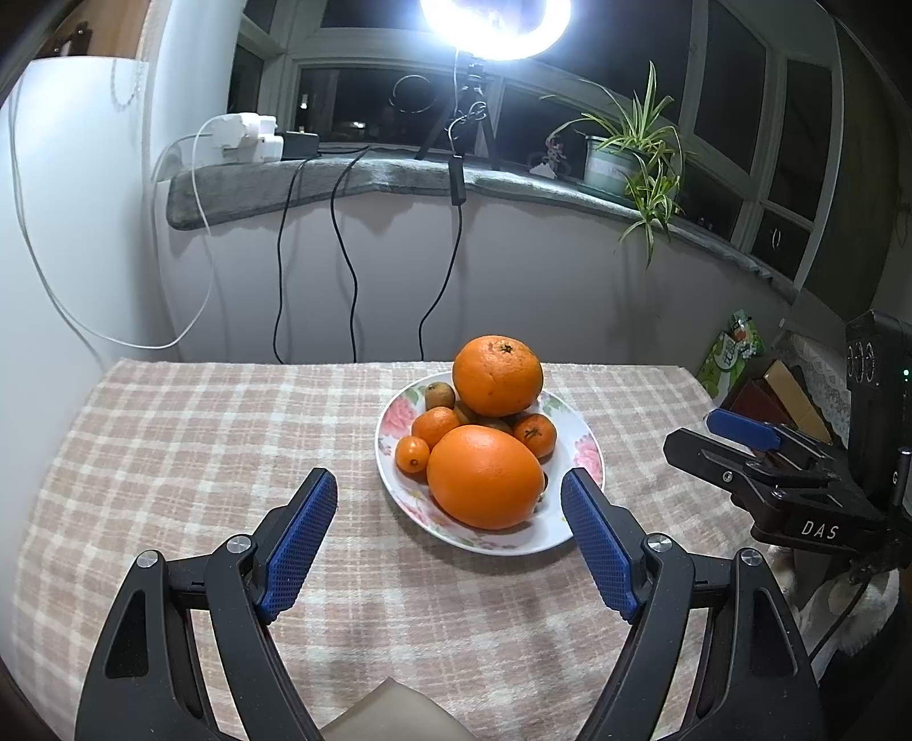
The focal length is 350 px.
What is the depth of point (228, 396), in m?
0.289
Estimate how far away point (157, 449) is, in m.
0.223
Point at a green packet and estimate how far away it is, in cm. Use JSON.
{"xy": [736, 346], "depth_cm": 65.2}
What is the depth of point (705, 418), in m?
0.382
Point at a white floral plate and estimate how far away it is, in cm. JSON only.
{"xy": [546, 531], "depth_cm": 21.0}
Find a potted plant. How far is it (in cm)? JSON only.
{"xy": [631, 163], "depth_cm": 46.4}
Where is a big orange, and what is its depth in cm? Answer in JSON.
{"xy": [485, 479], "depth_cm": 19.7}
